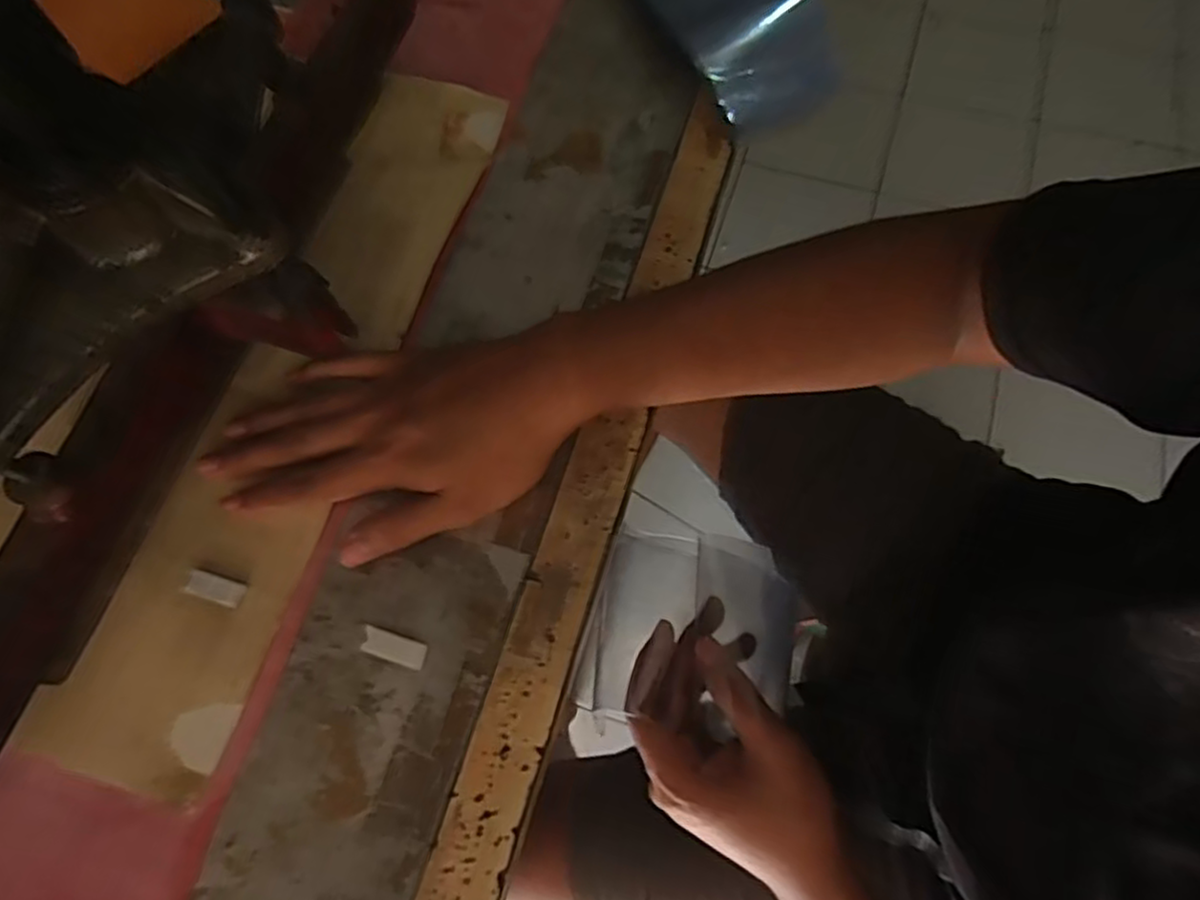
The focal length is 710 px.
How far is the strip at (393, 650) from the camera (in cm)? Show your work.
Edge pixels: (365, 638), (425, 659)
Actual size ≈ 3.1 cm
Size in pixels = √((425 − 365)² + (659 − 638)²) = 64 px
Distance from the camera = focal length × actual size ÷ size in pixels = 710 × 3.1 ÷ 64 = 34.4 cm
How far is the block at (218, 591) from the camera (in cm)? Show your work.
Edge pixels: (186, 578), (243, 598)
Actual size ≈ 3.0 cm
Size in pixels = √((243 − 186)² + (598 − 578)²) = 60 px
Distance from the camera = focal length × actual size ÷ size in pixels = 710 × 3.0 ÷ 60 = 35.5 cm
